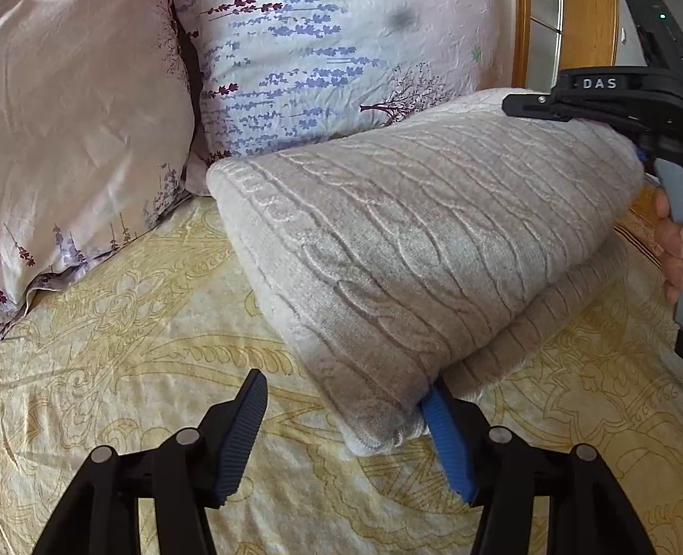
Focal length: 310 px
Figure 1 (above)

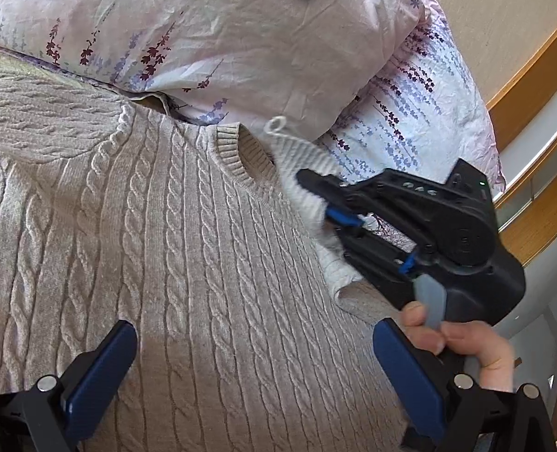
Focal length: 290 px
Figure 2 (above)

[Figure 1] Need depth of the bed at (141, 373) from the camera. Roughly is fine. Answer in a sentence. The camera is 6 inches from the bed at (141, 373).
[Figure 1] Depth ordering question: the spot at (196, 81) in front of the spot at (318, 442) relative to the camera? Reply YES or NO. NO
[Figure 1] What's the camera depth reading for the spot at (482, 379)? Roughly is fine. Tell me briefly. About 4 inches.
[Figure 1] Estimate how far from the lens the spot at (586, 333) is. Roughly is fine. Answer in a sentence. The spot at (586, 333) sits about 6 inches away.
